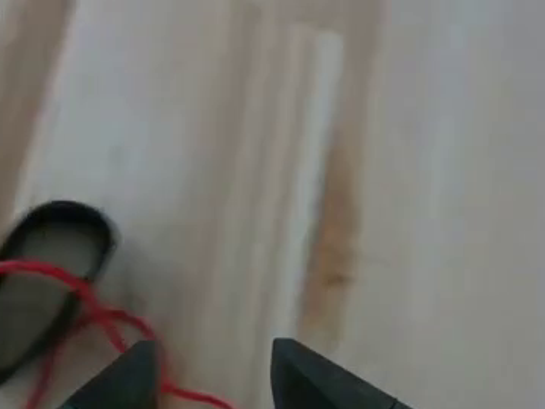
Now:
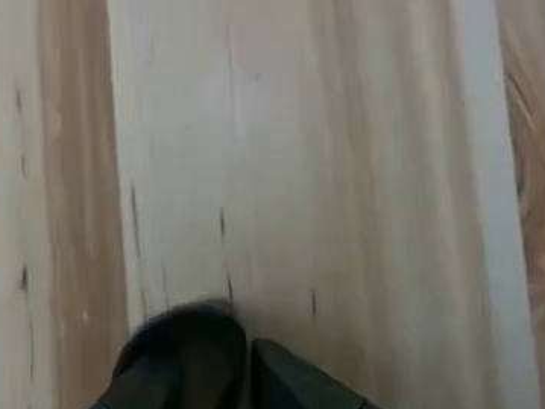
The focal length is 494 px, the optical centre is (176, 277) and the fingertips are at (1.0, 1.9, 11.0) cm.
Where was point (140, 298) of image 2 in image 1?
[32, 187]
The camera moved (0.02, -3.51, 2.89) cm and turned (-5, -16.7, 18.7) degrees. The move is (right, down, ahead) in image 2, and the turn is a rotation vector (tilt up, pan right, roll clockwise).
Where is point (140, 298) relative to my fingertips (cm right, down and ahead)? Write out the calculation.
Same point in image 1: (32, 187)
Lens distortion: small
With the camera's turn undone = (32, 187) rotated by (5, 16.7, -18.7) degrees = (149, 174)
Parallax in y = 174 - 298 = -124 px
Pixels from centre = 174 - 277 = -103 px
Depth = (focal length · move down - pixels from centre · move ahead) / parallax = (494 · (-3.51) - (-103) · 2.89) / (-124) = (-1733.94 - (-297.67)) / (-124) = -1436.27 / (-124) = 11.6 cm
Right of the camera = (x - centre x) · depth / focal length = (140 - 176) · 11.6 / 494 = -0.8 cm
Down from the camera = (y - centre y) · depth / focal length = (298 - 277) · 11.6 / 494 = 0.5 cm
Offset = (right, down, depth) - fingertips = (-0.8, 0.5, 11.6) - (1.0, 1.9, 11.0) = (-1.8, -1.4, 0.6) cm
Between the fingers? maybe
